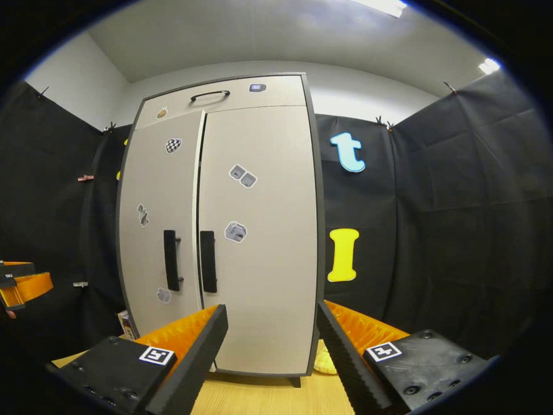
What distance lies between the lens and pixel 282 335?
1.211 ft

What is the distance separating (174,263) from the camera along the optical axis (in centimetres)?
35.9

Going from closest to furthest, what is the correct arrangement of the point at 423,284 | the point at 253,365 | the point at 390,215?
the point at 253,365, the point at 423,284, the point at 390,215

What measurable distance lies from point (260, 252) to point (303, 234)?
97 mm

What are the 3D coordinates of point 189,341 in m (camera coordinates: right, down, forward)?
(-0.048, 0.084, 0.080)

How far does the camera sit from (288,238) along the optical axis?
1.302 feet

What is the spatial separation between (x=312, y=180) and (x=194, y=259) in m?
0.311

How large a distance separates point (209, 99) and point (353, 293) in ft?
3.953

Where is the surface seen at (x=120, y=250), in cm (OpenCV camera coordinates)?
(-40.2, 12.3, 38.9)

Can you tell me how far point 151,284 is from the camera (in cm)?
37.4

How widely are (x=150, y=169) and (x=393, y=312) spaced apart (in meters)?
1.379

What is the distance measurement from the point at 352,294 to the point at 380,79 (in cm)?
248.3

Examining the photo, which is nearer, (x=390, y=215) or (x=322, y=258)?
(x=322, y=258)

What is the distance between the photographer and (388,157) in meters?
1.117

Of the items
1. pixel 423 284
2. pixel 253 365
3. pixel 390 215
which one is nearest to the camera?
pixel 253 365

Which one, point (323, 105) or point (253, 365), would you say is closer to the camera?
point (253, 365)

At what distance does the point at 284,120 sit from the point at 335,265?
2.820 feet

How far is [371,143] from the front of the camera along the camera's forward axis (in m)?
1.138

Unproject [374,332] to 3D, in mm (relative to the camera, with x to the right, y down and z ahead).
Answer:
(55, 77, 80)

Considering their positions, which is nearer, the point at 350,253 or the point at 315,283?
the point at 315,283

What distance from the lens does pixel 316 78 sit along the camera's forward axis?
4.618 feet

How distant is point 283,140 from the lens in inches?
16.80

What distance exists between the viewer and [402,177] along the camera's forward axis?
103.0cm
